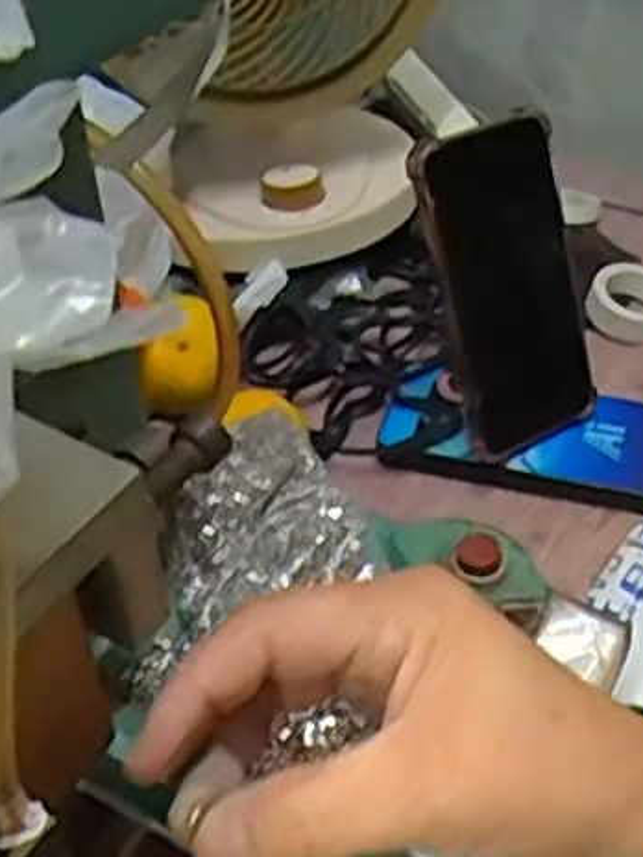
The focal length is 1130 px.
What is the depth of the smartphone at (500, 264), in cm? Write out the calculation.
Opposite edges: (472, 128), (541, 440)
Physical size across the view ~ 16.3 cm
Size in the image = sqrt((541 - 472)**2 + (440 - 128)**2) = 320 px
Distance from the camera = focal length * physical size / size in the image = 1130 * 16.3 / 320 = 57.6 cm
